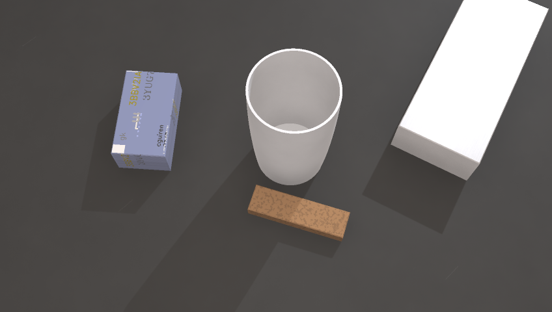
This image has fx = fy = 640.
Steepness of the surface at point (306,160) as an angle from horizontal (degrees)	88 degrees
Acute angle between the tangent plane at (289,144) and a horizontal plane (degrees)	89 degrees
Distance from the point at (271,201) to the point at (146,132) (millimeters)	130mm
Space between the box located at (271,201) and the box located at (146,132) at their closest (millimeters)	83mm
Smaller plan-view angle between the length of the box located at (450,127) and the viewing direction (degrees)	28 degrees
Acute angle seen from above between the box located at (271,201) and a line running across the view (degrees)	17 degrees
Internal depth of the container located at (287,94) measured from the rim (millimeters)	122mm
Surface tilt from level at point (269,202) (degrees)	0 degrees
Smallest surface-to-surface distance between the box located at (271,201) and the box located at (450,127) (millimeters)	84mm
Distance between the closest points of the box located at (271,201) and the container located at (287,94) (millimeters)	10mm
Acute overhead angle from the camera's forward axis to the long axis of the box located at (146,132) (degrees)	3 degrees
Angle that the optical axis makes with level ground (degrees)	67 degrees
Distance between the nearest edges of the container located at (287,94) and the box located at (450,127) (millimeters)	62mm
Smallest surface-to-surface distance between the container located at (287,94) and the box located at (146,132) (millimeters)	76mm
